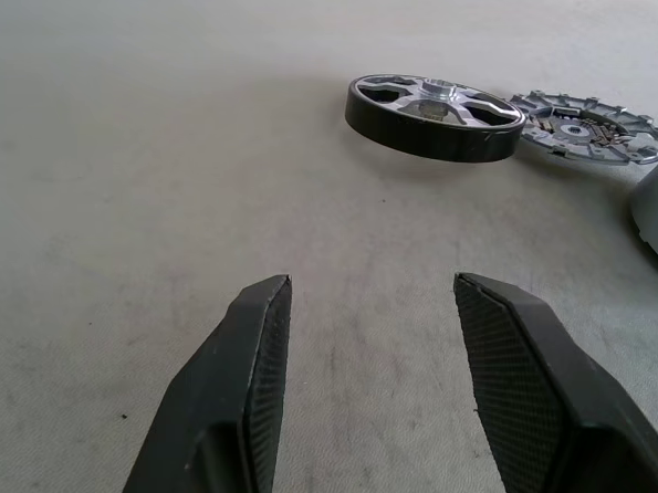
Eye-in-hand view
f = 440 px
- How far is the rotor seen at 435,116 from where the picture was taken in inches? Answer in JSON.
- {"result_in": 7.9}
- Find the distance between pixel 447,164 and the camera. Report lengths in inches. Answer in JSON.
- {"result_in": 8.9}
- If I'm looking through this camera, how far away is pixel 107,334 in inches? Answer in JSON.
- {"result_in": 5.2}
